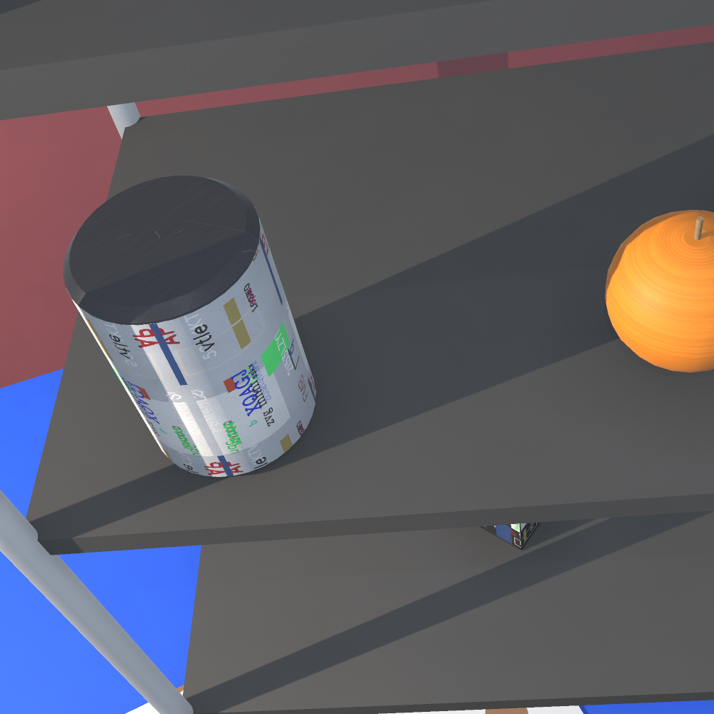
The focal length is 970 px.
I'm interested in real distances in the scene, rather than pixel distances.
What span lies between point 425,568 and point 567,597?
8.9cm

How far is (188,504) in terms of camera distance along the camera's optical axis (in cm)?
41.0

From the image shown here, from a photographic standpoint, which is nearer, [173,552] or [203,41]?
[203,41]

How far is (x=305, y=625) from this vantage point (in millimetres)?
606

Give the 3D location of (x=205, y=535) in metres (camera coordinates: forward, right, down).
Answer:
(0.406, -0.063, 0.075)

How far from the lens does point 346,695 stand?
0.57m

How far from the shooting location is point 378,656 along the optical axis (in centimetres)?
58.5

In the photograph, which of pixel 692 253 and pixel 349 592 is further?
pixel 349 592

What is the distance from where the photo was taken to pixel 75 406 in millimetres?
453

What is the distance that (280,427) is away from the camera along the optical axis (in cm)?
40.0

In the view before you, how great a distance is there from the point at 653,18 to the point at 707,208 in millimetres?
270

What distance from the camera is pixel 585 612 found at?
1.905 feet

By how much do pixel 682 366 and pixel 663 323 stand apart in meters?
0.02

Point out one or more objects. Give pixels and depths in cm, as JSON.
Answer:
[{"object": "can", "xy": [194, 322], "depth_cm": 33.5}]

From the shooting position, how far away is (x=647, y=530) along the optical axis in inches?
23.87

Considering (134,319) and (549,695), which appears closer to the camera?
(134,319)

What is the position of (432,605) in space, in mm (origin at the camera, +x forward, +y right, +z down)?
(600, 46, 153)

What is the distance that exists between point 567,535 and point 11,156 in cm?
46.7
